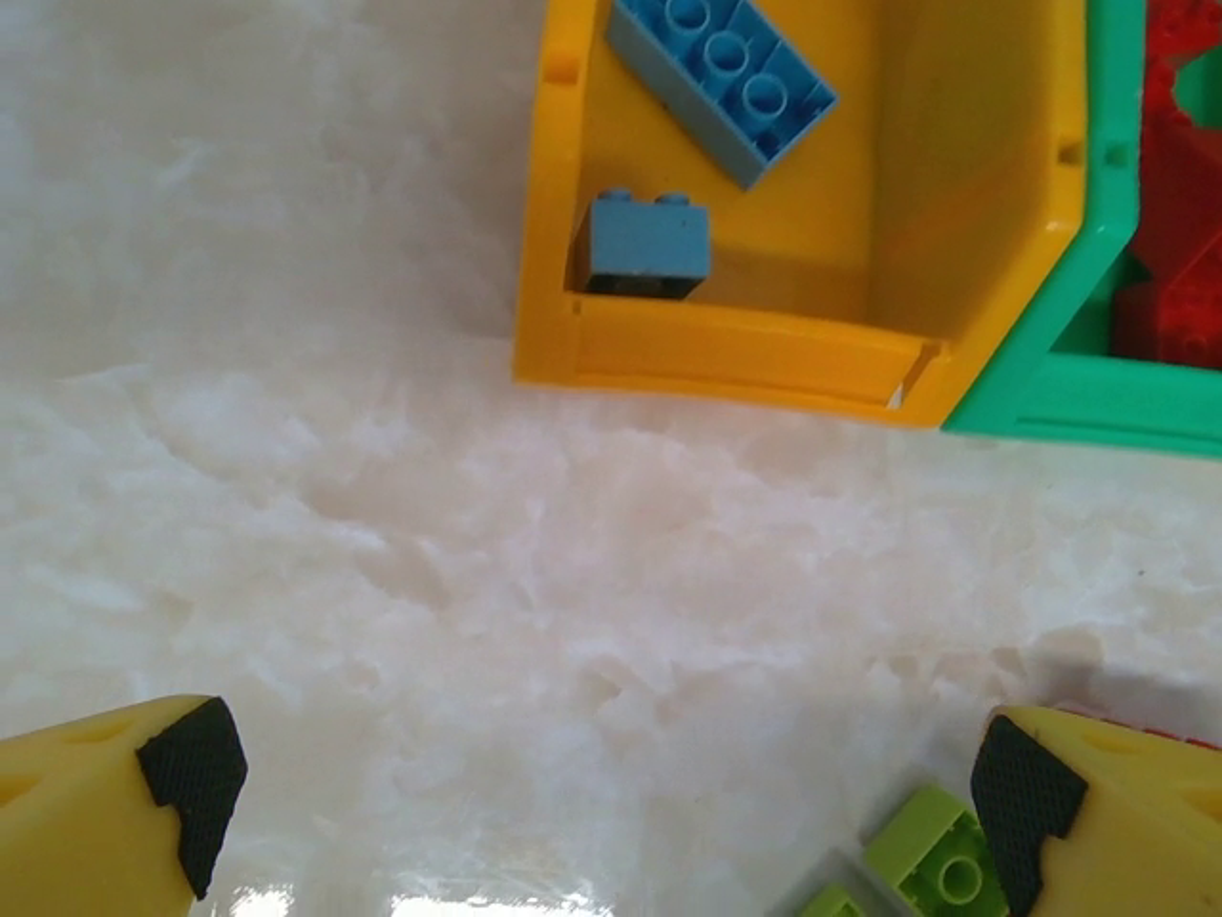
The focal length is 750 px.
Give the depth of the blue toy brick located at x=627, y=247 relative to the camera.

Approx. 194 mm

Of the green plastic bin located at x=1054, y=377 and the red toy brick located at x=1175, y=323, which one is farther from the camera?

The red toy brick

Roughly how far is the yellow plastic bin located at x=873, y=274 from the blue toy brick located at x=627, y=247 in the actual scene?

Approx. 92 mm

